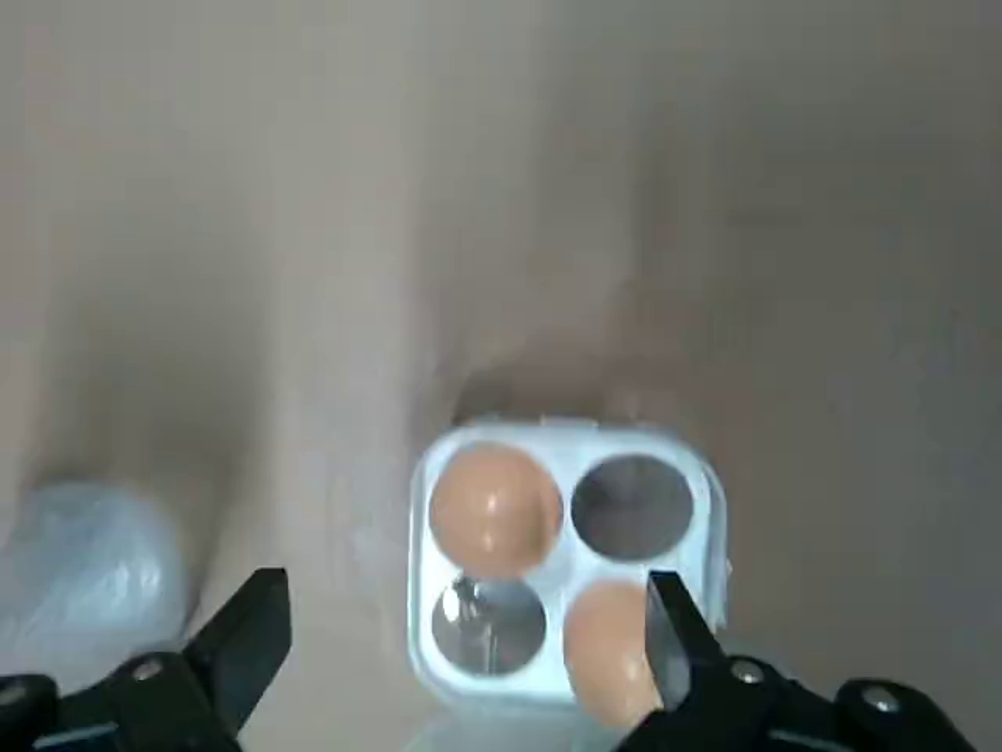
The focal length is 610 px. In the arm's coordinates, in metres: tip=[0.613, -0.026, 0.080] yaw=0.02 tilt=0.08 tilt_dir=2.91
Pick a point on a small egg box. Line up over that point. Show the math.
Small egg box: at (645, 508)
Where the gripper would land: (485, 538)
Error right in the image ≈ 0.053 m
Error up in the image ≈ -0.001 m
Image right, in the arm's axes = (cos(yaw), sin(yaw)) = (cos(0.02), sin(0.02)) = (1.000, 0.020)
Image up, in the arm's axes = (-sin(yaw), cos(yaw)) = (-0.020, 1.000)
Move = error right × image right + error up × image up = 0.053 × (1.000, 0.020) + (-0.001) × (-0.020, 1.000) = (0.053, 0.000) m
New position = tip + move = (0.613, -0.026) + (0.053, 0.000) = (0.666, -0.026) m
Length of the move = √(0.053² + 0.000²) = 0.053 m
Lined up before moving (within 0.02 m)? 0.053 ≥ 0.02, so no
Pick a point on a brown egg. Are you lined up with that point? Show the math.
Brown egg: at (495, 502)
Where the gripper would land: (485, 538)
Error right in the image ≈ 0.002 m
Error up in the image ≈ 0.010 m
Image right, in the arm's axes = (cos(yaw), sin(yaw)) = (cos(0.02), sin(0.02)) = (1.000, 0.020)
Image up, in the arm's axes = (-sin(yaw), cos(yaw)) = (-0.020, 1.000)
Move = error right × image right + error up × image up = 0.002 × (1.000, 0.020) + 0.010 × (-0.020, 1.000) = (0.002, 0.010) m
New position = tip + move = (0.613, -0.026) + (0.002, 0.010) = (0.615, -0.016) m
Length of the move = √(0.002² + 0.010²) = 0.010 m
Lined up (within 0.02 m)? 0.010 < 0.02, so yes
